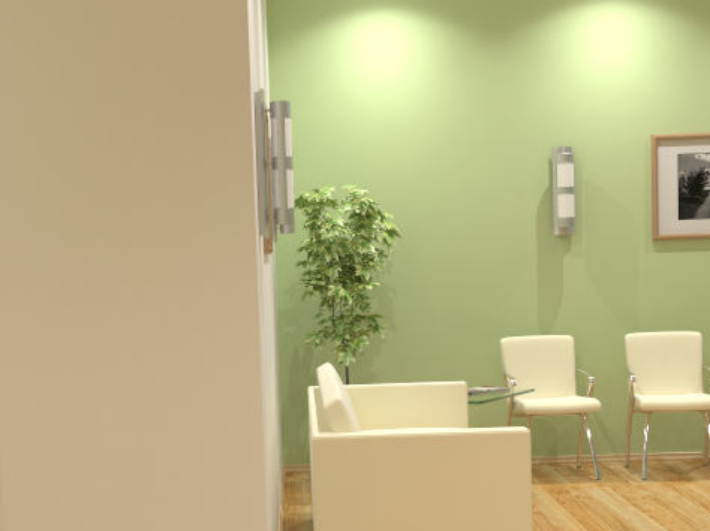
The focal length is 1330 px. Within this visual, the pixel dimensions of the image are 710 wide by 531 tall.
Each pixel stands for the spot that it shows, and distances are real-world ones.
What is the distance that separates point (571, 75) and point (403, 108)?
1.12 meters

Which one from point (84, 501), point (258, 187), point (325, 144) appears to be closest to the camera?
point (84, 501)

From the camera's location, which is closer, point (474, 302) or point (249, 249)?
point (249, 249)

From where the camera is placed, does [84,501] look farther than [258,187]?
No

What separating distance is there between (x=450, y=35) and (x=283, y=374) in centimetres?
250

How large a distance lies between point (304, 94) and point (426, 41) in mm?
872

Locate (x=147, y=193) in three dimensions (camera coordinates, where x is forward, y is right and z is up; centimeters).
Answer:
(481, -75, 26)

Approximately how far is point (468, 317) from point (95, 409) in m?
4.52

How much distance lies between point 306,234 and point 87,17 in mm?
4238

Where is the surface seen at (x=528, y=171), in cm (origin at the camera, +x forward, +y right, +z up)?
(899, 114, 62)

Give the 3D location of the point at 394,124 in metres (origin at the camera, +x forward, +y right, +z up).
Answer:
(8.95, 0.26, 0.93)

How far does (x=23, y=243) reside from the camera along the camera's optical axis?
15.7 ft

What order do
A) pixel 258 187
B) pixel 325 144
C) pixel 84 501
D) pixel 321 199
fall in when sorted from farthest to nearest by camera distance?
pixel 325 144
pixel 321 199
pixel 258 187
pixel 84 501

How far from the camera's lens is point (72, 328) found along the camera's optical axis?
480cm

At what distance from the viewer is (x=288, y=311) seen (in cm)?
893

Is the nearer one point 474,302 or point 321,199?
point 321,199

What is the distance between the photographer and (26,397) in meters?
4.79

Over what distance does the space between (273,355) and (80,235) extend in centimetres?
249

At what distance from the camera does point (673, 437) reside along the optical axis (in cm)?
905

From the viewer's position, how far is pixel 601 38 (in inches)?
355

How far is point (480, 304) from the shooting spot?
8.99 meters

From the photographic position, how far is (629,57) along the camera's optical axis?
9.02 m

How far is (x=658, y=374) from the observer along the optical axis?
878 cm
